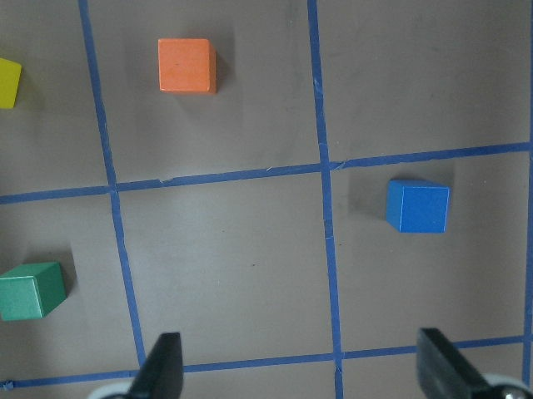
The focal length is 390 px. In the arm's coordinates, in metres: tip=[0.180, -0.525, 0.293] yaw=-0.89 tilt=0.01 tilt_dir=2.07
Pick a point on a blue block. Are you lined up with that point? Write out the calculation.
Blue block: pixel (417, 203)
Where the gripper would land: (281, 221)
Gap right in the image ≈ 0.139 m
Gap up in the image ≈ 0.024 m
Image right, in the arm's axes = (cos(yaw), sin(yaw)) = (cos(-0.89), sin(-0.89)) = (0.629, -0.777)
Image up, in the arm's axes = (-sin(yaw), cos(yaw)) = (0.777, 0.629)
Move = gap right × image right + gap up × image up = 0.139 × (0.629, -0.777) + 0.024 × (0.777, 0.629) = (0.106, -0.093) m
New position = tip + move = (0.180, -0.525) + (0.106, -0.093) = (0.286, -0.618) m
Distance to move = √(0.106² + (-0.093)²) = 0.141 m
Lined up (within 0.02 m)? 0.141 ≥ 0.02, so no
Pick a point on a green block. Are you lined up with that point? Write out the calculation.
Green block: pixel (32, 288)
Where the gripper would land: (281, 221)
Gap right in the image ≈ -0.272 m
Gap up in the image ≈ -0.060 m
Image right, in the arm's axes = (cos(yaw), sin(yaw)) = (cos(-0.89), sin(-0.89)) = (0.629, -0.777)
Image up, in the arm's axes = (-sin(yaw), cos(yaw)) = (0.777, 0.629)
Move = gap right × image right + gap up × image up = -0.272 × (0.629, -0.777) + (-0.060) × (0.777, 0.629) = (-0.218, 0.174) m
New position = tip + move = (0.180, -0.525) + (-0.218, 0.174) = (-0.038, -0.351) m
Distance to move = √((-0.218)² + 0.174²) = 0.279 m
Lined up (within 0.02 m)? 0.279 ≥ 0.02, so no
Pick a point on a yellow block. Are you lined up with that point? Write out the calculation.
Yellow block: pixel (10, 70)
Where the gripper would land: (281, 221)
Gap right in the image ≈ -0.282 m
Gap up in the image ≈ 0.173 m
Image right, in the arm's axes = (cos(yaw), sin(yaw)) = (cos(-0.89), sin(-0.89)) = (0.629, -0.777)
Image up, in the arm's axes = (-sin(yaw), cos(yaw)) = (0.777, 0.629)
Move = gap right × image right + gap up × image up = -0.282 × (0.629, -0.777) + 0.173 × (0.777, 0.629) = (-0.043, 0.328) m
New position = tip + move = (0.180, -0.525) + (-0.043, 0.328) = (0.137, -0.197) m
Distance to move = √((-0.043)² + 0.328²) = 0.331 m
Lined up (within 0.02 m)? 0.331 ≥ 0.02, so no
